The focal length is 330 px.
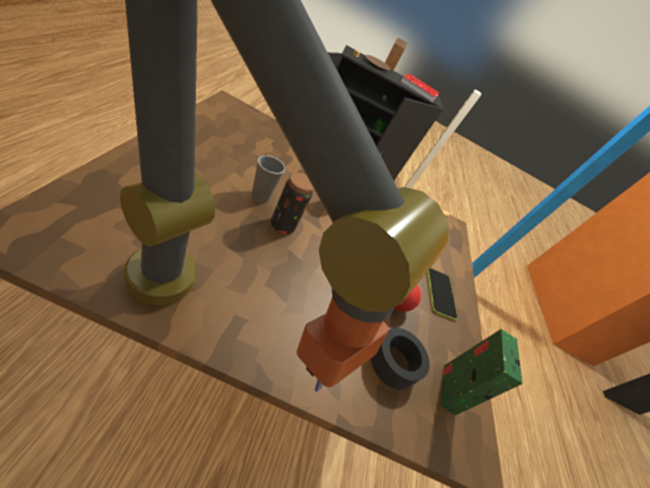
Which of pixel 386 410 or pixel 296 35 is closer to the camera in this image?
pixel 296 35

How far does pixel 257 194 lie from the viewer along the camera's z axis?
84.1 centimetres

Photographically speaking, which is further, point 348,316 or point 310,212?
point 310,212

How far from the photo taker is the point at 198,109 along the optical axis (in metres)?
1.037

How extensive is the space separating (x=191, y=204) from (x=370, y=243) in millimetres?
313

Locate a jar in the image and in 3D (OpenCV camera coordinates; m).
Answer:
(291, 203), at (-0.075, -0.091, 0.747)

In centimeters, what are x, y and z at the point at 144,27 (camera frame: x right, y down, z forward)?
(-17.7, -21.2, 32.3)

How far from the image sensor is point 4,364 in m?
1.062

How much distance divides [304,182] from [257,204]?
0.174 metres

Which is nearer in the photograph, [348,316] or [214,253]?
[348,316]

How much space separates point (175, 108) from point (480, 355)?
2.173ft

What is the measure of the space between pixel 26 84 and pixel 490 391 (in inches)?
107.67

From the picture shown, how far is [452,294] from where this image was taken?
922 millimetres

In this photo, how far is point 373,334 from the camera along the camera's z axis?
1.132ft

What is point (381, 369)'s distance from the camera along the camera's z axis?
648 millimetres

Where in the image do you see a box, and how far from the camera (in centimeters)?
[481, 373], 61.1 centimeters

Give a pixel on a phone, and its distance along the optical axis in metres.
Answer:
(441, 294), 0.902 metres

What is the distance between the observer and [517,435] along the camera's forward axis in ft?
5.564

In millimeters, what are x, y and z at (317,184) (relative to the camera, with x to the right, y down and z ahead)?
(-7, -52, 286)

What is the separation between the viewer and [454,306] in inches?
35.04
